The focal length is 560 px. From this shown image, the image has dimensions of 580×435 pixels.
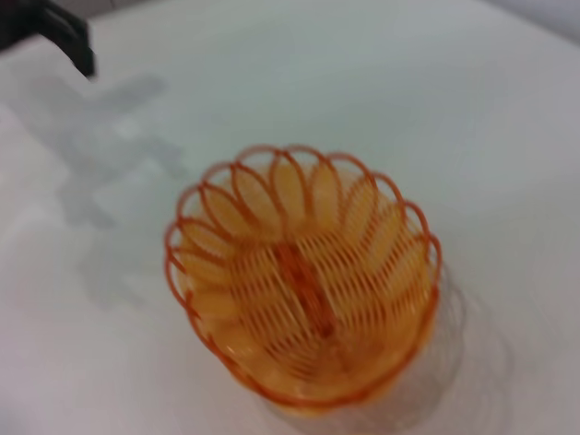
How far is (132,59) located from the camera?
0.621 metres

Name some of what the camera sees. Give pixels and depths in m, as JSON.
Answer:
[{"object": "empty basket", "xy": [299, 396], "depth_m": 0.276}]

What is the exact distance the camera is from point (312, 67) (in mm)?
559

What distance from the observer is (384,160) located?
43.8cm

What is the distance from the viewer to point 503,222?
0.375 metres

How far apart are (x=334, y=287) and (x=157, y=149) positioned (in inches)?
9.46

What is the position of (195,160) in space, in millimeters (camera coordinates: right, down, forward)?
(-80, -48, 469)

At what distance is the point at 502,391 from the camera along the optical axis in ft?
0.954

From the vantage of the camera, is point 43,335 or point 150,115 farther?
point 150,115

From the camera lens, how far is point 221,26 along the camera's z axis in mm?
655

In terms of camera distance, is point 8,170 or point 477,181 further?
point 8,170

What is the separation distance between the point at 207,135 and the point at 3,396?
260 millimetres

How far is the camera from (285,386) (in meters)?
0.281

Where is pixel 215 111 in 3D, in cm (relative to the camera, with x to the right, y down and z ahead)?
(-7.0, -9.9, 52.2)

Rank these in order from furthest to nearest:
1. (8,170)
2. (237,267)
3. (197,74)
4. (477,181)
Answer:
1. (197,74)
2. (8,170)
3. (477,181)
4. (237,267)

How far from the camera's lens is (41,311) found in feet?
1.216

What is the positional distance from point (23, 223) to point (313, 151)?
231 millimetres

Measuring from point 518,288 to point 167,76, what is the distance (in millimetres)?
409
